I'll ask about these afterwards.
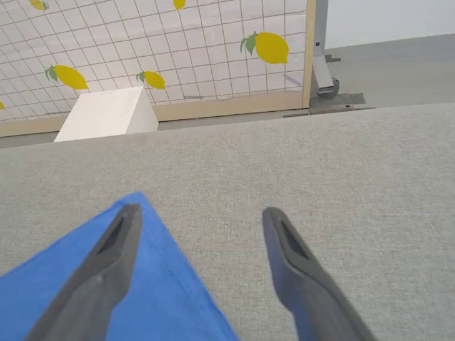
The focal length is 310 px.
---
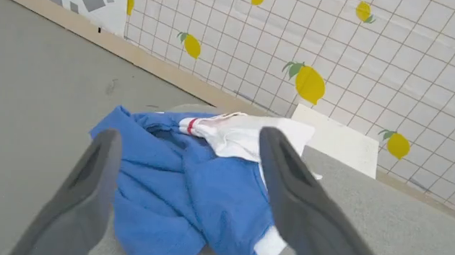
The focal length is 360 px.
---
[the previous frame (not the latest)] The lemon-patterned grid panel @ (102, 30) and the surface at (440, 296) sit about 866 millimeters from each other.
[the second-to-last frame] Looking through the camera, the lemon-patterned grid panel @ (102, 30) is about 790 millimeters away.
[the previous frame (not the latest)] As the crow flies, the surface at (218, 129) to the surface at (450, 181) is 253 millimeters.
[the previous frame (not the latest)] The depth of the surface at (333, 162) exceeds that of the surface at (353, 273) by 87 millimeters.
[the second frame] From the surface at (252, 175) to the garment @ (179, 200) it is 72 millimeters.
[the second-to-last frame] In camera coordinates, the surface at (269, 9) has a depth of 747 millimeters.
